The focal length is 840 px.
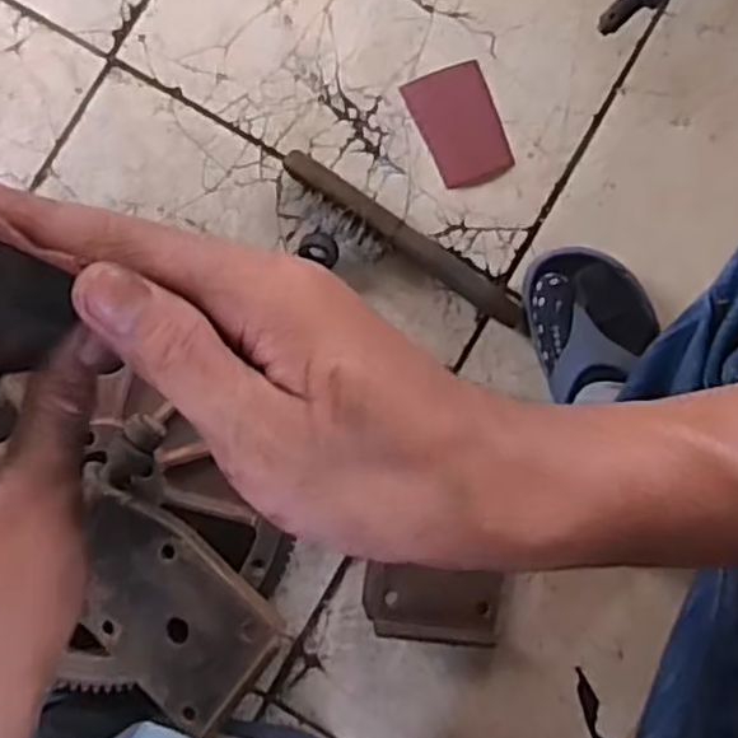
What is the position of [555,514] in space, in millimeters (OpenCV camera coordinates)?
(46, 36, 217)

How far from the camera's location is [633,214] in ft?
2.451

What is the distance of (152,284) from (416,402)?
0.070 metres

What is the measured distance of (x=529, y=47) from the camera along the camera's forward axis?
734mm

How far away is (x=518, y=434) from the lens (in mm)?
222

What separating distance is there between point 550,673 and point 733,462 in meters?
0.560

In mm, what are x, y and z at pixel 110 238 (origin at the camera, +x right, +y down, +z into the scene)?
(-63, -32, 199)

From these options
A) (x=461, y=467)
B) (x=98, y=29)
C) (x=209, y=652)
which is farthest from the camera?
(x=98, y=29)

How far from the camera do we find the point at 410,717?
0.730 meters

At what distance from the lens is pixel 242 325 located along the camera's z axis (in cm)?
20.1

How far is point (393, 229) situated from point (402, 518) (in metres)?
0.518

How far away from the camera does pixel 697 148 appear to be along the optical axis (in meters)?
0.743

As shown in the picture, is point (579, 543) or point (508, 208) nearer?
point (579, 543)

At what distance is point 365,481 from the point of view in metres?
0.203

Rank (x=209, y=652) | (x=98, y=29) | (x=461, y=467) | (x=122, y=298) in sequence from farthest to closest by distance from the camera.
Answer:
1. (x=98, y=29)
2. (x=209, y=652)
3. (x=461, y=467)
4. (x=122, y=298)

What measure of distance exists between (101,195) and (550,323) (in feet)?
1.332

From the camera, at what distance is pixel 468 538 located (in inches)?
8.44

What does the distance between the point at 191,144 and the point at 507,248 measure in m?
0.294

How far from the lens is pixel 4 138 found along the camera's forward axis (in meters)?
0.727

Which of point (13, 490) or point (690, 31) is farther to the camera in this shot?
point (690, 31)

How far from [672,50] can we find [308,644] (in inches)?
23.78

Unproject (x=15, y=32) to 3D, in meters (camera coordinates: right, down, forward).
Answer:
(-0.320, -0.305, 0.722)

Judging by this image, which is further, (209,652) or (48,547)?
(209,652)
